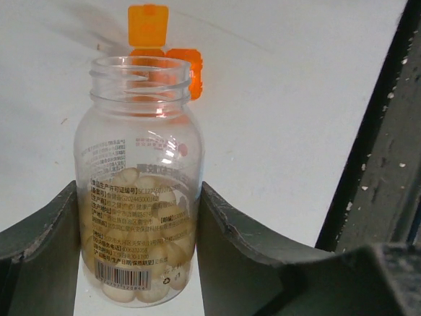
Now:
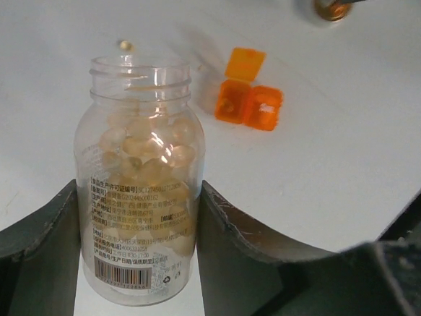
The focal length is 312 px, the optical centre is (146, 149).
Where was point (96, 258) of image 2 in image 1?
moved
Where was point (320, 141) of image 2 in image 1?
[254, 91]
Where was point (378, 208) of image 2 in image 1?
[331, 144]
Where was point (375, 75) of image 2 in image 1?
[287, 4]
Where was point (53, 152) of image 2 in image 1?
out of view
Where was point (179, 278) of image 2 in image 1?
moved
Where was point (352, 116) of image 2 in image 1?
[278, 54]
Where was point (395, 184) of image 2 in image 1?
[340, 113]
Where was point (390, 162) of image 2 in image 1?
[328, 92]
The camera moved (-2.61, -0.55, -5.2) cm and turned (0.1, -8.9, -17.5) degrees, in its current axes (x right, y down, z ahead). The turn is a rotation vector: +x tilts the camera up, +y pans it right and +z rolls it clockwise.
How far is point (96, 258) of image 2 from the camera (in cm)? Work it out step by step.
Match in image 1: it moved, so can't triangulate
Depth ≈ 11.6 cm
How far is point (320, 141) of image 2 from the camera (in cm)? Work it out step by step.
Match in image 1: (254, 91)
Lens distortion: small
Without the rotation = (254, 91) rotated by (-0.1, 8.9, 17.5) degrees = (325, 133)
Shift in y = 133 - 141 = -8 px, too small to triangulate
Depth ≈ 30.3 cm
